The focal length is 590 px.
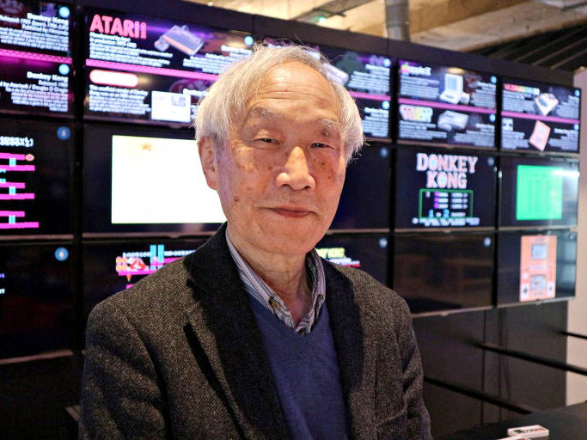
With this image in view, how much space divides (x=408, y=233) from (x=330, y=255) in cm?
60

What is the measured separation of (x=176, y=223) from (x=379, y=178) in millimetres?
1266

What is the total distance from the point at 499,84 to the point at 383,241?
1418 millimetres

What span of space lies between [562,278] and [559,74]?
1.54m

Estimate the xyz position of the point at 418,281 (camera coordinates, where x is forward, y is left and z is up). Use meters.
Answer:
(3.67, -0.78, -0.38)

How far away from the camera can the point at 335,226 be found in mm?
3329

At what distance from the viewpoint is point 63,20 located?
2567mm

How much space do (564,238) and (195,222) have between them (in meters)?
2.90

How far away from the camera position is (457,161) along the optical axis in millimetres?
3806

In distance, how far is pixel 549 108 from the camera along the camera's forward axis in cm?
424

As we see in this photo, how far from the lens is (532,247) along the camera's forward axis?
4.21 metres

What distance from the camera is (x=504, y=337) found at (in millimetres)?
4141

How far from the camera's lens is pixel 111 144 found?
2.72 m

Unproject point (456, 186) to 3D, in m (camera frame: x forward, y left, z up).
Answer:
(3.81, -1.06, 0.22)

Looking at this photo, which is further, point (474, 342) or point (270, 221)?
point (474, 342)

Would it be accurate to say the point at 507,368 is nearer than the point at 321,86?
No

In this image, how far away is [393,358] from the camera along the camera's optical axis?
134 cm

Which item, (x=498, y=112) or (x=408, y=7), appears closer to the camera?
(x=498, y=112)

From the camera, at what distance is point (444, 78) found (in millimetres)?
3732

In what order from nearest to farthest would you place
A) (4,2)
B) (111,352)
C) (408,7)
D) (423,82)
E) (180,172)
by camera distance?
(111,352)
(4,2)
(180,172)
(423,82)
(408,7)

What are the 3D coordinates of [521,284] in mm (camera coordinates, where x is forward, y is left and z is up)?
(4158, -1611, -459)

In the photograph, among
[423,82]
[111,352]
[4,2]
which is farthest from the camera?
[423,82]

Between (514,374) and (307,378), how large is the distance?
349 centimetres
